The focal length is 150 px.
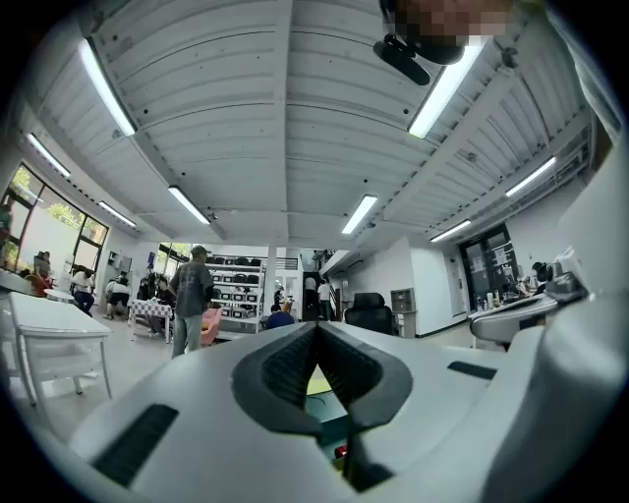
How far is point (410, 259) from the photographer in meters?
3.518

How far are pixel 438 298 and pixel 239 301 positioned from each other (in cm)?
511.2

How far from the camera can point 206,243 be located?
141.97 inches

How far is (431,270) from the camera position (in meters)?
3.492

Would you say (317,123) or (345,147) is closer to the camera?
(317,123)

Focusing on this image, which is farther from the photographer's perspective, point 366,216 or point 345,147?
point 366,216

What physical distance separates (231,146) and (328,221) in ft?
7.669

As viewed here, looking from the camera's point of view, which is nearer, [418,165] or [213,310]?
[418,165]

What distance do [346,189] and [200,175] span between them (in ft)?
7.668

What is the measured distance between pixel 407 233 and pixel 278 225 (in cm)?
341.8

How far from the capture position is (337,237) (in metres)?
4.100

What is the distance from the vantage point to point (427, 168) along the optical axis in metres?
1.641

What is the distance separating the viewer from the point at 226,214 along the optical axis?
113.43 inches

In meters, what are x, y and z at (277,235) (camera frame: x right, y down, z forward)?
(-0.992, -0.414, 3.873)

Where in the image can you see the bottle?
[340, 451]

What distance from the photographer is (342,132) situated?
139.4cm

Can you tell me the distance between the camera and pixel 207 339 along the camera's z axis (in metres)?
1.946

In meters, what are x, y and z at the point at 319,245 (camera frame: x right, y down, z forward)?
(0.142, -0.161, 4.195)
